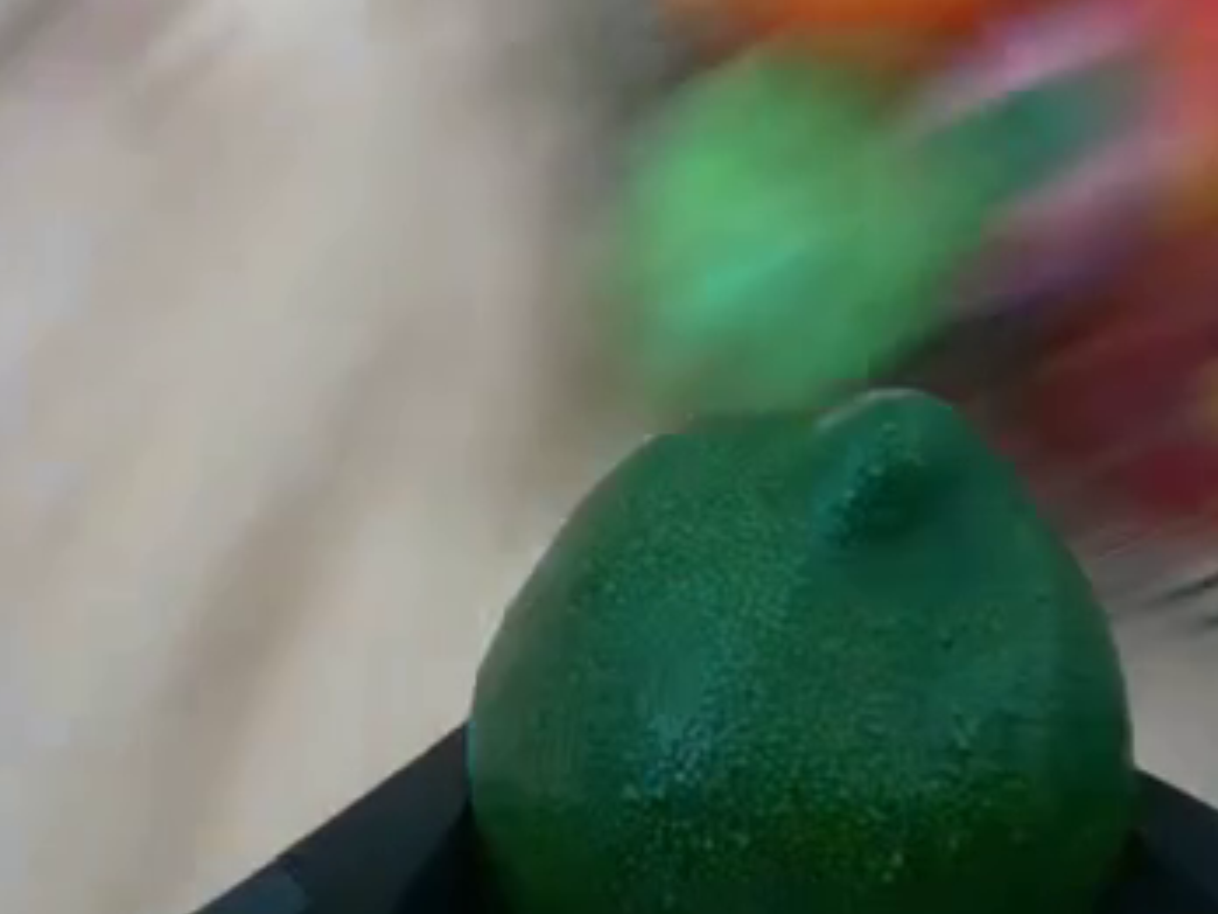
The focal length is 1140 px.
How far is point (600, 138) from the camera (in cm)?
30.7
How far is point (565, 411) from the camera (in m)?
0.27
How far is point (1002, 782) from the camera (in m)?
0.07
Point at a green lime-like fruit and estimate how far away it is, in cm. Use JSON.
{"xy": [796, 740], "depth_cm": 7.1}
